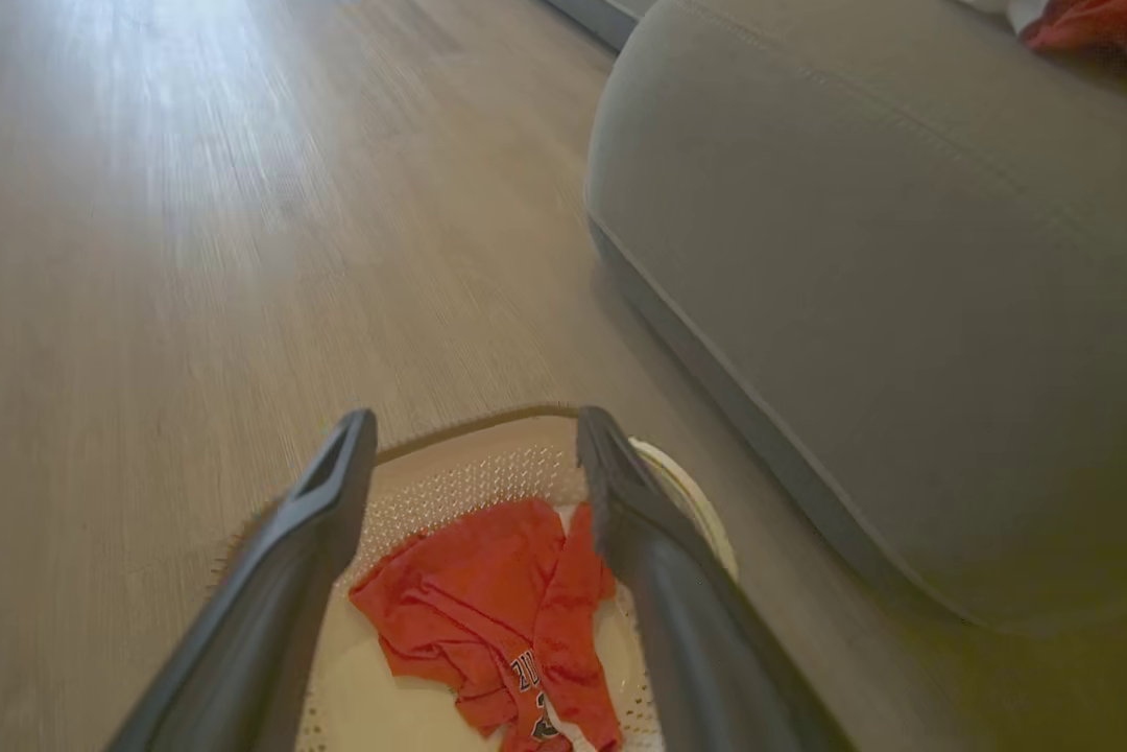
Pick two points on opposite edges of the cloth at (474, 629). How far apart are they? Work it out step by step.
Real size ≈ 16.8 cm
Edge pixels: (379, 634), (590, 624)
Apparent size = √((590 - 379)² + (634 - 624)²) = 211 px
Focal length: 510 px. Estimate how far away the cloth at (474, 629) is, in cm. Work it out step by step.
Depth = focal length · real size / apparent size = 510 · 16.8 / 211 = 40.6 cm
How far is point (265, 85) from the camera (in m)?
0.970
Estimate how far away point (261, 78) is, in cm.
98.4
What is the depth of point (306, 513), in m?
0.082
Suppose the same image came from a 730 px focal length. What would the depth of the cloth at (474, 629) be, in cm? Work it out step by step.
Depth = focal length · real size / apparent size = 730 · 16.8 / 211 = 58.1 cm
